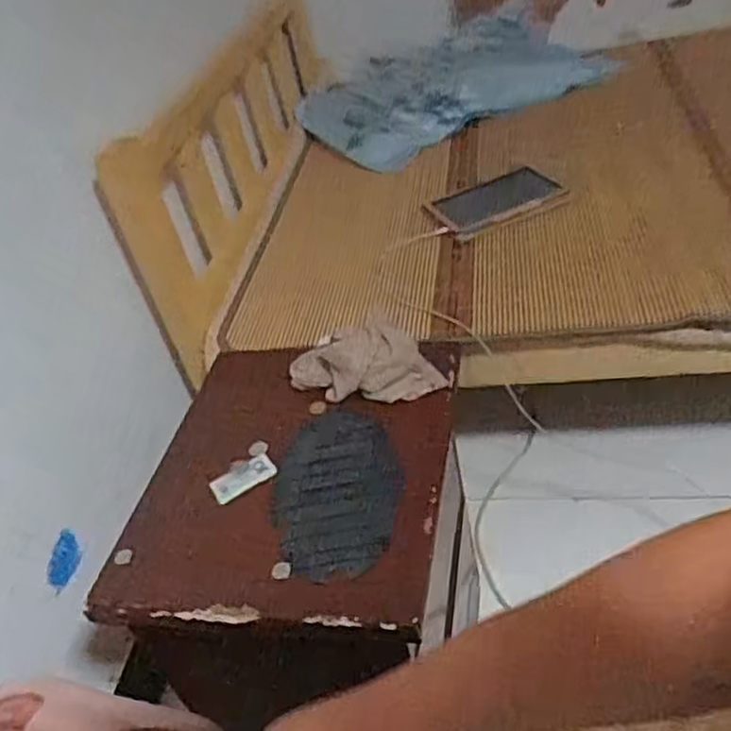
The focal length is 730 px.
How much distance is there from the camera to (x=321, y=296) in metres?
1.151

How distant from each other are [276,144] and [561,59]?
63.7 cm

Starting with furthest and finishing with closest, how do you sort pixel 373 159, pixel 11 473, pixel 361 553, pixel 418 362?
pixel 373 159 → pixel 11 473 → pixel 418 362 → pixel 361 553

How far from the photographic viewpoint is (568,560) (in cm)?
119.5

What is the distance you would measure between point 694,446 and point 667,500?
0.109 meters

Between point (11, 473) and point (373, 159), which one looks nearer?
point (11, 473)

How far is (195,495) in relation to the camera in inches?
29.84

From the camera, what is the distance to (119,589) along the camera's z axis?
2.245ft

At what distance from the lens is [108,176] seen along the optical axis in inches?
39.51

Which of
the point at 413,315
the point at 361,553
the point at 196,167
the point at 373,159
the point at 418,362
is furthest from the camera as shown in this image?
the point at 373,159

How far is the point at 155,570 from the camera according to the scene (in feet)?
2.277

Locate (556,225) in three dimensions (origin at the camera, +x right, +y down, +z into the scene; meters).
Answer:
(0.305, -0.224, 1.160)

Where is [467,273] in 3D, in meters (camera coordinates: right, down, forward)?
(0.165, -0.150, 1.184)

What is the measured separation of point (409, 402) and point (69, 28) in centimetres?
65.4

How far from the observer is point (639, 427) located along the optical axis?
1.282 metres

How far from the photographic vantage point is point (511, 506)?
120.6 centimetres

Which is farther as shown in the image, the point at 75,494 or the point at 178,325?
the point at 178,325

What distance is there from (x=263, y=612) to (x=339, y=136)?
111.1cm

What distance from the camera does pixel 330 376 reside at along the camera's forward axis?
0.828m

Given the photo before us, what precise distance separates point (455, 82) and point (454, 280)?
0.527 m

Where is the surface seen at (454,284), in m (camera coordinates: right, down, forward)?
(0.146, -0.132, 1.188)

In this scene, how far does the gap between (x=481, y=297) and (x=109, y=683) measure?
78.5 cm

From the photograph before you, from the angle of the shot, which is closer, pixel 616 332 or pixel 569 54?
pixel 616 332
